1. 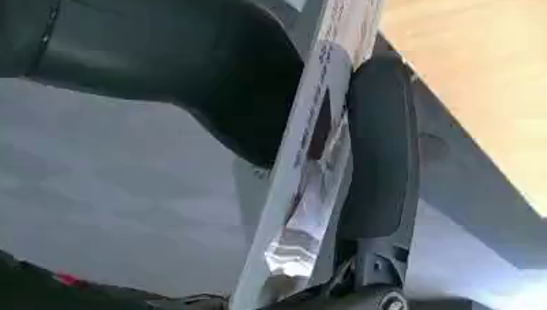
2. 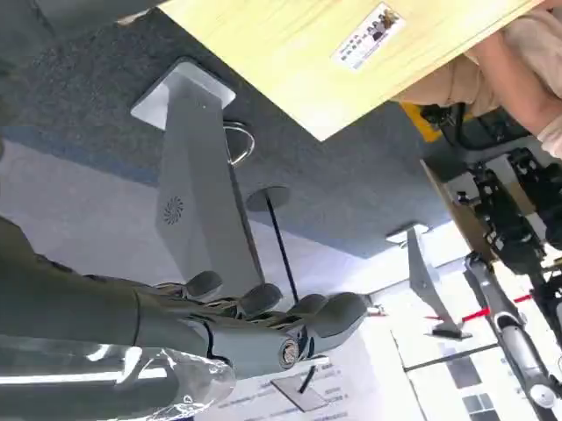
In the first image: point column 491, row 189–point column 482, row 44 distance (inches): 100.1
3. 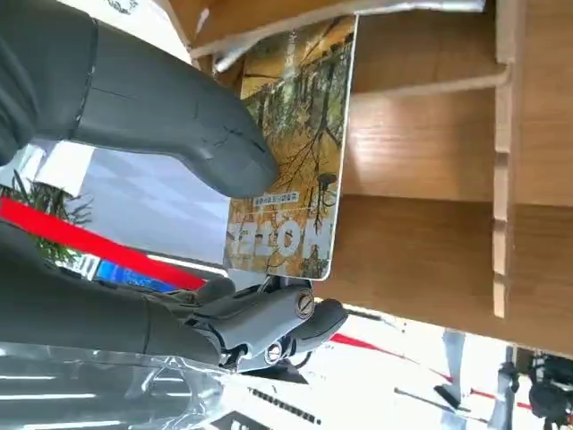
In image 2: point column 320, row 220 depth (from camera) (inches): 118.1
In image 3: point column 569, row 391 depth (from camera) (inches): 61.3
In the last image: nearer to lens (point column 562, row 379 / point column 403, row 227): point column 403, row 227
